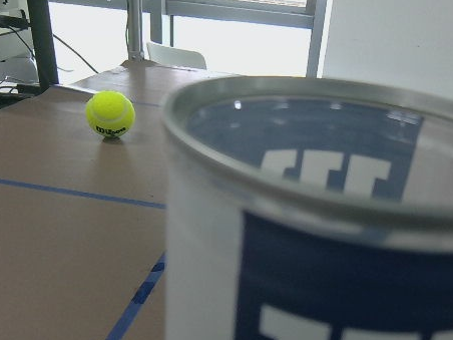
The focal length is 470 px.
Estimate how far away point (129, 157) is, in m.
0.629
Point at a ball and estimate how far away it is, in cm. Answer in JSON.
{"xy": [110, 113], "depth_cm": 66.2}
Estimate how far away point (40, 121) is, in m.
0.722
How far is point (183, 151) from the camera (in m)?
0.114
